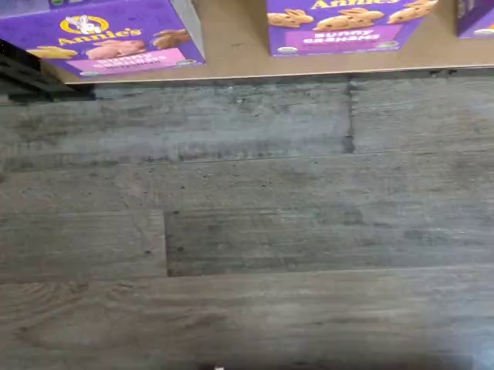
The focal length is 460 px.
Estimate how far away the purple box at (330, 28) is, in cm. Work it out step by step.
Physical span ≈ 13.6 cm
Edge pixels: (269, 28), (415, 28)
Span in pixels = 415 − 269 = 146 px
Distance = focal length × physical span / span in pixels = 460 × 13.6 / 146 = 42.8 cm
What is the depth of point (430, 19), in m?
0.499
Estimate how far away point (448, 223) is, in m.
0.564
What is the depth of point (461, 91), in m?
0.566
